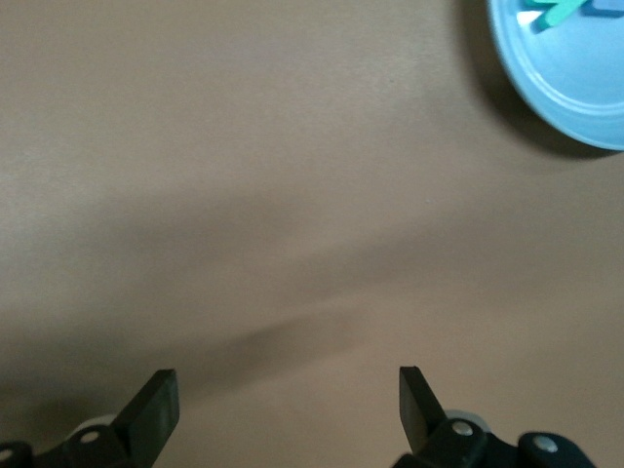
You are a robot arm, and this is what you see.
Query: Measured only along the gripper's pointing direction, how far away from the fingertips is the blue plate near column 564, row 67? In inches, please. Leave out the unit.
Result: 3.2
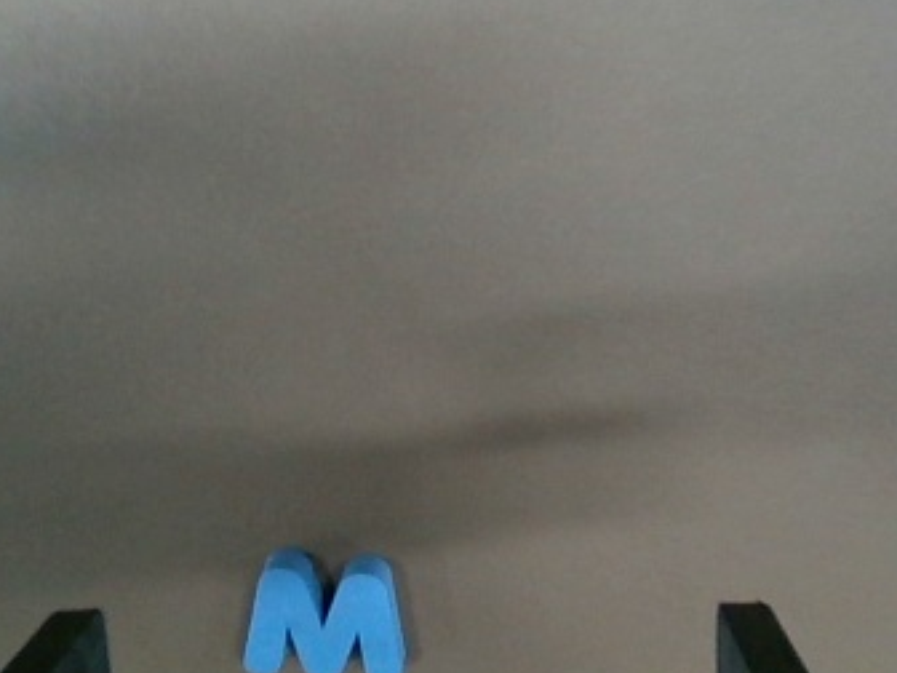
Query: Measured only along the gripper's pointing direction, how far away from the fingertips is the small blue foam letter near column 361, row 615? In inches, please. Leave out the unit.
Result: 3.3
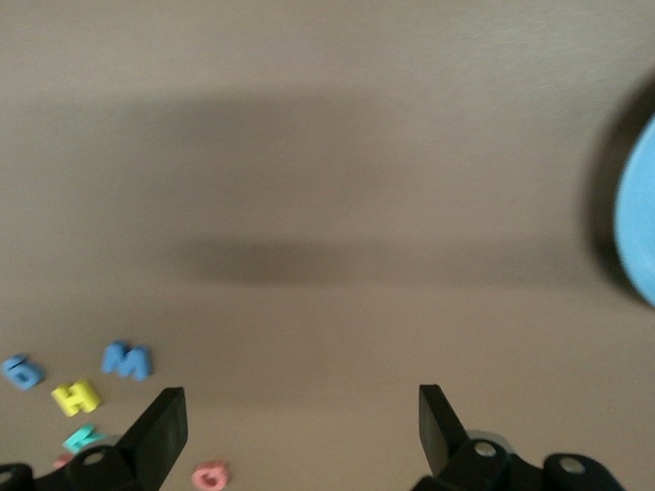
Query: Measured only along the gripper's pointing direction, how far away from the fingertips is the blue plate near column 636, row 199? In inches, please. Leave out the unit.
Result: 3.5
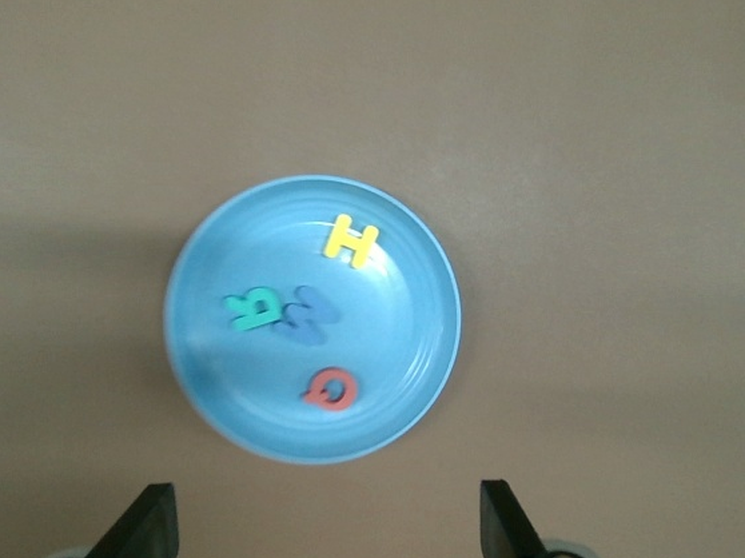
Query: Measured only along the gripper's pointing direction, how far away from the fingertips is the blue plate near column 311, row 354? In inches, please. Leave out the unit.
Result: 8.2
